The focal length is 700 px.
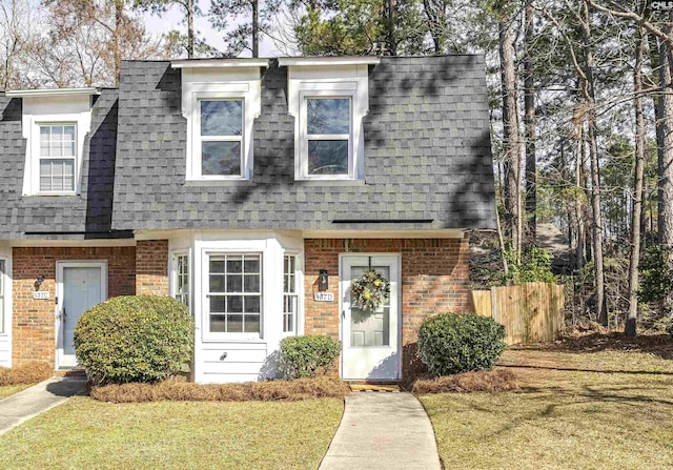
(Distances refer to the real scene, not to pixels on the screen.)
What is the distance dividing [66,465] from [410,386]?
6084 mm

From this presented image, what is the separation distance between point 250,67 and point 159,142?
2.06 meters

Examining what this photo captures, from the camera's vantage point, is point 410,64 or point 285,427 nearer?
point 285,427

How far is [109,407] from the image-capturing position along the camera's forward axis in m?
10.2

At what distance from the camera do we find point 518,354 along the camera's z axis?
52.4 feet

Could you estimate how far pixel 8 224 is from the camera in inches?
515

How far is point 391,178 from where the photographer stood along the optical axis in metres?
12.1

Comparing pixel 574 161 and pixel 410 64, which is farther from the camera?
pixel 574 161

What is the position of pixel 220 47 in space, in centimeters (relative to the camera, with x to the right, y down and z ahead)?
(-436, -702, 2636)

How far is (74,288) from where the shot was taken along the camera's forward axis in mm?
13906

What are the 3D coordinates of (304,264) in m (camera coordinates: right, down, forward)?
(-0.58, 0.53, 12.66)

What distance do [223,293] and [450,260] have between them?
4.04m

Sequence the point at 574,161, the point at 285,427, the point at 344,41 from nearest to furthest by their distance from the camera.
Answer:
the point at 285,427 < the point at 344,41 < the point at 574,161

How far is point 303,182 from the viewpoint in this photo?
1213 cm

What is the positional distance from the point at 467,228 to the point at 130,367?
585 cm

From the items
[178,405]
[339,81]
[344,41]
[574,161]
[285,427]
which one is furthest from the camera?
[574,161]

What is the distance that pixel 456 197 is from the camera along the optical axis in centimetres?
1194

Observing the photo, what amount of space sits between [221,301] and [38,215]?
4060mm

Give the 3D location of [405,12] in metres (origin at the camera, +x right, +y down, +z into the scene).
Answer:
(2.32, -7.52, 23.70)

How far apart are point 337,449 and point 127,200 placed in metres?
6.29

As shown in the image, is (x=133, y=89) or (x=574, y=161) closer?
(x=133, y=89)

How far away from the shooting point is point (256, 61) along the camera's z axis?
12.1 meters

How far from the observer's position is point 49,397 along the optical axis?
11.3m
